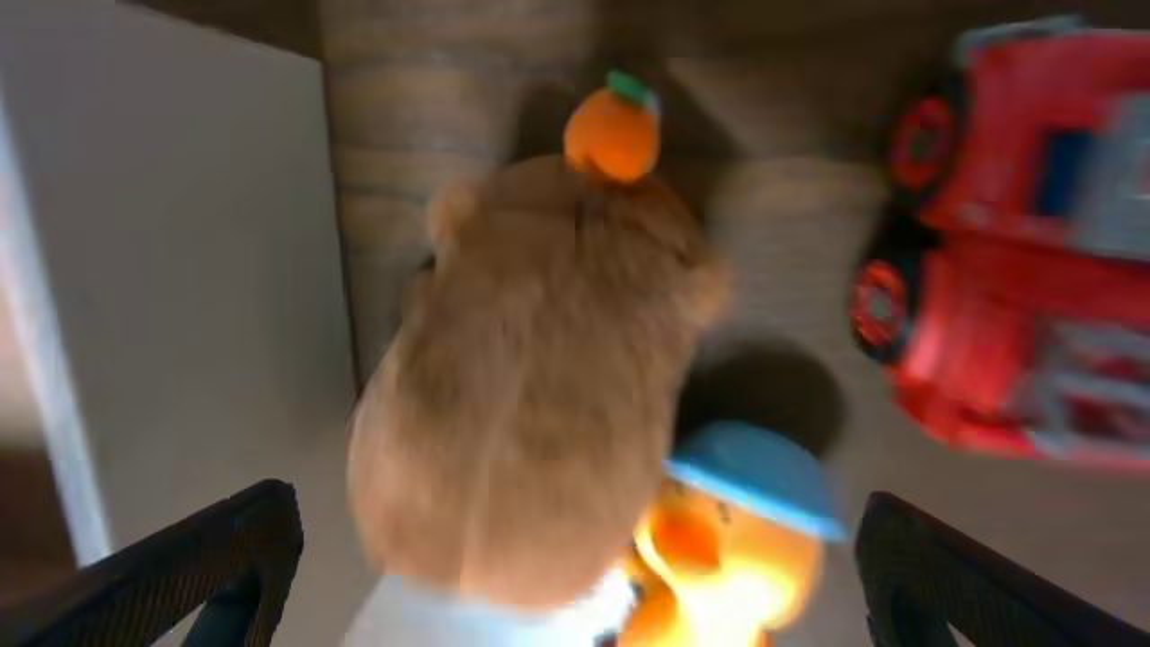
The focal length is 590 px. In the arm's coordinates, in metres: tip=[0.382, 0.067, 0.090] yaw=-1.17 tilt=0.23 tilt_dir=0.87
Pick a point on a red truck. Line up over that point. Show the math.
Red truck: at (1025, 308)
Where the gripper would land: (580, 471)
Error right in the picture ≈ 0.089 m
Error up in the picture ≈ 0.032 m
Picture right, in the arm's axes = (cos(yaw), sin(yaw)) = (cos(-1.17), sin(-1.17)) = (0.390, -0.921)
Picture up, in the arm's axes = (-sin(yaw), cos(yaw)) = (0.921, 0.390)
Move = error right × picture right + error up × picture up = 0.089 × (0.390, -0.921) + 0.032 × (0.921, 0.390) = (0.064, -0.069) m
Target = tip + move = (0.382, 0.067) + (0.064, -0.069) = (0.446, -0.002) m
Length of the move = √(0.064² + (-0.069)²) = 0.094 m
Lined up to begin with (within 0.02 m)? 0.094 ≥ 0.02, so no
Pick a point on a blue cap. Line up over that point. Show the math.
Blue cap: at (757, 471)
Where the gripper would land: (580, 471)
Error right in the picture ≈ 0.044 m
Error up in the picture ≈ -0.017 m
Picture right, in the arm's axes = (cos(yaw), sin(yaw)) = (cos(-1.17), sin(-1.17)) = (0.390, -0.921)
Picture up, in the arm's axes = (-sin(yaw), cos(yaw)) = (0.921, 0.390)
Move = error right × picture right + error up × picture up = 0.044 × (0.390, -0.921) + (-0.017) × (0.921, 0.390) = (0.002, -0.047) m
Target = tip + move = (0.382, 0.067) + (0.002, -0.047) = (0.384, 0.020) m
Length of the move = √(0.002² + (-0.047)²) = 0.047 m
Lined up to begin with (within 0.02 m)? 0.047 ≥ 0.02, so no
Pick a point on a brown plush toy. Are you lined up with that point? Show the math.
Brown plush toy: at (538, 376)
Where the gripper would land: (580, 471)
Error right in the picture ≈ -0.009 m
Error up in the picture ≈ 0.018 m
Picture right, in the arm's axes = (cos(yaw), sin(yaw)) = (cos(-1.17), sin(-1.17)) = (0.390, -0.921)
Picture up, in the arm's axes = (-sin(yaw), cos(yaw)) = (0.921, 0.390)
Move = error right × picture right + error up × picture up = -0.009 × (0.390, -0.921) + 0.018 × (0.921, 0.390) = (0.013, 0.015) m
Target = tip + move = (0.382, 0.067) + (0.013, 0.015) = (0.395, 0.082) m
Length of the move = √(0.013² + 0.015²) = 0.01985 m
Lined up (within 0.02 m)? 0.01985 < 0.02, so yes
